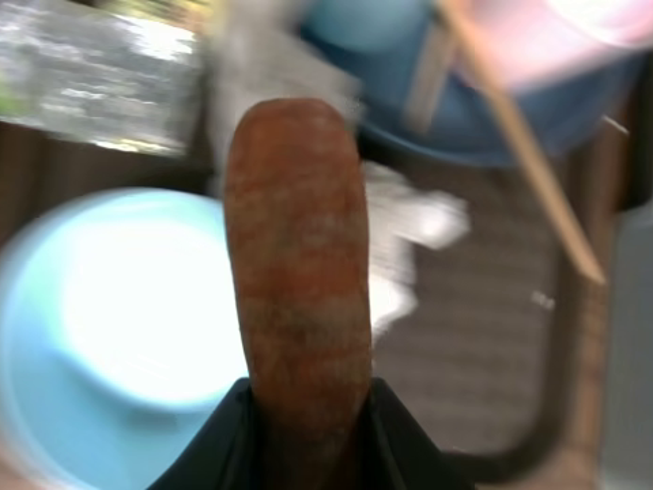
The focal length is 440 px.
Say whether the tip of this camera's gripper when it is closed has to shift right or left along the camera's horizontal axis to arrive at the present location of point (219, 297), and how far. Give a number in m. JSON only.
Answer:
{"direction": "left", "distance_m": 0.045}

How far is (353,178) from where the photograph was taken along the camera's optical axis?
0.081 metres

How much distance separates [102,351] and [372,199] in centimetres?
13.7

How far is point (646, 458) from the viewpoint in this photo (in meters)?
0.236

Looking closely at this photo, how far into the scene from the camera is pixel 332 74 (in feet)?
0.543

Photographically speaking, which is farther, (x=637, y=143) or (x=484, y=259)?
(x=637, y=143)

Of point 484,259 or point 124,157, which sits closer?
point 124,157

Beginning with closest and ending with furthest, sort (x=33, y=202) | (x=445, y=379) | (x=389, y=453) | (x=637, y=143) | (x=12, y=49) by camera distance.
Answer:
(x=389, y=453)
(x=12, y=49)
(x=33, y=202)
(x=445, y=379)
(x=637, y=143)

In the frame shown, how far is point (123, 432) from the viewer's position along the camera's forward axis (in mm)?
185

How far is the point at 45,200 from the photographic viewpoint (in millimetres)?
198

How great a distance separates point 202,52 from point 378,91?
9.4 cm

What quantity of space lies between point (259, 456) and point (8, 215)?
182 mm

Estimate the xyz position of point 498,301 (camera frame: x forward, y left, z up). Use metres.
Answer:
(0.255, -0.097, -0.032)

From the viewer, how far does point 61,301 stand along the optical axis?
7.40 inches

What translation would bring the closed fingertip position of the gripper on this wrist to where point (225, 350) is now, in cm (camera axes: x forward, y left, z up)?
(11.0, 4.2, -1.6)

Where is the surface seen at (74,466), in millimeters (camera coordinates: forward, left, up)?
(160, 95, -83)

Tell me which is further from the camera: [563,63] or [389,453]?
[563,63]

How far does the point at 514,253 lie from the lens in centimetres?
25.9

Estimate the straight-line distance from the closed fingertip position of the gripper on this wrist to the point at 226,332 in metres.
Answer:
0.119

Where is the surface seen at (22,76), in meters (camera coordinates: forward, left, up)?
(0.165, 0.119, 0.066)

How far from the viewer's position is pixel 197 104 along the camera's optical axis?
0.717 ft

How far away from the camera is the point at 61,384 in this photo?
182 millimetres

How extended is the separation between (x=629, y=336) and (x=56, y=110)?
0.318m

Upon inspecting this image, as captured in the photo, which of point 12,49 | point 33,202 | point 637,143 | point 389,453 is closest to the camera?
point 389,453

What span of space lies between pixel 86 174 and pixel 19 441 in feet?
0.381

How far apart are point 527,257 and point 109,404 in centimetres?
23.3

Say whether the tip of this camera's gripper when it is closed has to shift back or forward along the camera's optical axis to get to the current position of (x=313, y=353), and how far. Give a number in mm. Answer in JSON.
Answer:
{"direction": "back", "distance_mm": 19}
